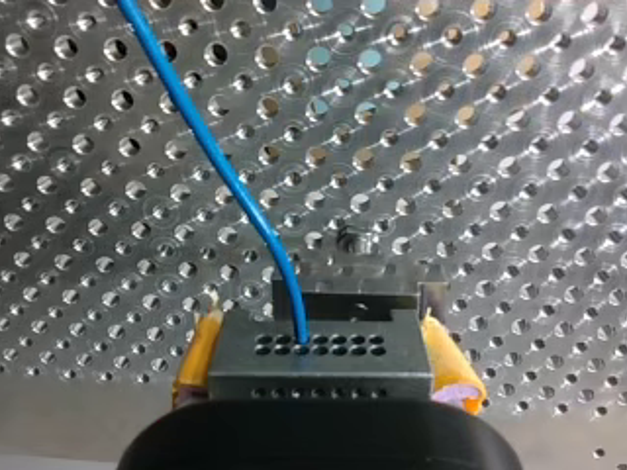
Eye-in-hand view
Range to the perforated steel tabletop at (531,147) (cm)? about 24.2 cm
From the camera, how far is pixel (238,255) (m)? about 0.275 m
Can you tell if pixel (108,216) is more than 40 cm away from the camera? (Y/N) N
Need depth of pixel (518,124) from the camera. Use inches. about 9.4 in
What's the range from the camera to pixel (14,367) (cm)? about 31.7 cm
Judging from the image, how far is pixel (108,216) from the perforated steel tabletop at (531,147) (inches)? about 7.3 in
